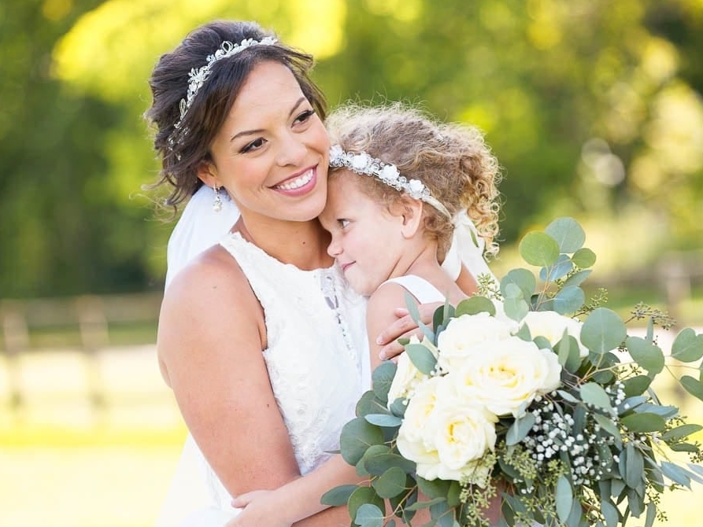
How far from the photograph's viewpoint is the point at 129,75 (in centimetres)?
1278

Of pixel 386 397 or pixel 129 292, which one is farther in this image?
pixel 129 292

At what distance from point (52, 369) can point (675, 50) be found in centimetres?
1514

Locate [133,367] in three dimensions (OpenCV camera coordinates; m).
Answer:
(-3.60, 1.72, 16.72)

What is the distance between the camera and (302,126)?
3.03m

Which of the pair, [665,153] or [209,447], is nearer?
[209,447]

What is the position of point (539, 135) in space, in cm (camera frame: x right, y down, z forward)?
(327, -222, 1746)

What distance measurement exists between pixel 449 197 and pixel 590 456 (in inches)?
44.1

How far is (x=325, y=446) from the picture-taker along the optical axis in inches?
118

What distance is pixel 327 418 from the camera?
119 inches

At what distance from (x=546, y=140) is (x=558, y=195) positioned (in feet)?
4.70

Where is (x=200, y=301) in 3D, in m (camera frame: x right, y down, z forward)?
(-0.43, 0.11, 2.90)

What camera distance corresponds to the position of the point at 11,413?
1325 centimetres

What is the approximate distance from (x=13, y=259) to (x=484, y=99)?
54.9ft

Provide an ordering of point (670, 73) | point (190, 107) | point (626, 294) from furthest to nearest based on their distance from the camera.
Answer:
point (670, 73), point (626, 294), point (190, 107)

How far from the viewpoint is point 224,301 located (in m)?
2.93

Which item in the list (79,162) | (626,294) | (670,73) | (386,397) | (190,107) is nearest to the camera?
(386,397)

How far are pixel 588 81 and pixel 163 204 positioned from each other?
17432 mm

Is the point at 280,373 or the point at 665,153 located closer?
the point at 280,373

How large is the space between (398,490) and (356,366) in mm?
788

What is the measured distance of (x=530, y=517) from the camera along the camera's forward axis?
227 cm

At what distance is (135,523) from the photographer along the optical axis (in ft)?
25.0

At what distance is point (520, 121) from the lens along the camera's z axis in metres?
16.0
